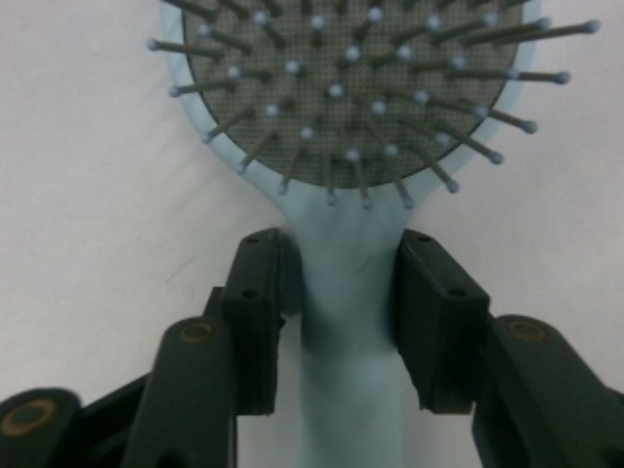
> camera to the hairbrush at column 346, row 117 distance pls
Maybe 78mm.
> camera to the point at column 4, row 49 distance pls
Maybe 96mm.
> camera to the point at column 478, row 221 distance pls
Maybe 109mm.
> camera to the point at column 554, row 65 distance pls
Maybe 101mm.
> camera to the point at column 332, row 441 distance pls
Maybe 90mm.
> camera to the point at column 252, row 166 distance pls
Maybe 83mm.
